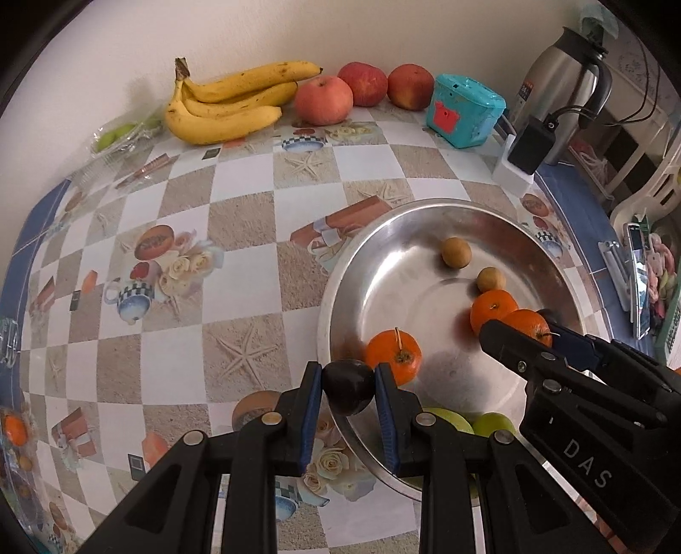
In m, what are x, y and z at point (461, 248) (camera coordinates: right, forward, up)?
(0.094, 0.193, 0.041)

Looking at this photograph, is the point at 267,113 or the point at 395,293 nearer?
the point at 395,293

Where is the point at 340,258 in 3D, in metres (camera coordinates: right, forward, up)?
(-0.003, 0.171, 0.027)

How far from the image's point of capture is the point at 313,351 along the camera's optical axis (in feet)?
0.593

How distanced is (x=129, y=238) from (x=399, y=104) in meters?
0.399

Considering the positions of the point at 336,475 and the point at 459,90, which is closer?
the point at 336,475

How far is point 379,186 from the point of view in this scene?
0.238 m

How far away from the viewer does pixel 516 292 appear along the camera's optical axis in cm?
20.4

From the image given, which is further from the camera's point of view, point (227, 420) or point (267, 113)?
point (267, 113)

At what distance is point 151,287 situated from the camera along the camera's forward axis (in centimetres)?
19.0

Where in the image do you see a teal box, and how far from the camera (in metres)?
[466,111], 0.225 metres

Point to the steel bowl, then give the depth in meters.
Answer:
[341, 277], 0.167 meters

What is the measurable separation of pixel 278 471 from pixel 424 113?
43.9 cm

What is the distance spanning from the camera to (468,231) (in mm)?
208

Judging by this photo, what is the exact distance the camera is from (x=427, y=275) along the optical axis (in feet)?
0.671

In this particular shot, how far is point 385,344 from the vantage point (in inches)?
6.12

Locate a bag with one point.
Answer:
[115,137]

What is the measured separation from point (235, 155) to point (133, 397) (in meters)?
0.270

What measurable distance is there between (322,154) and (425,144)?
13.2 cm

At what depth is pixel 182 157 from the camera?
25.2 centimetres

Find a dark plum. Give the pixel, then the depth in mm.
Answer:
[348,390], 109 mm
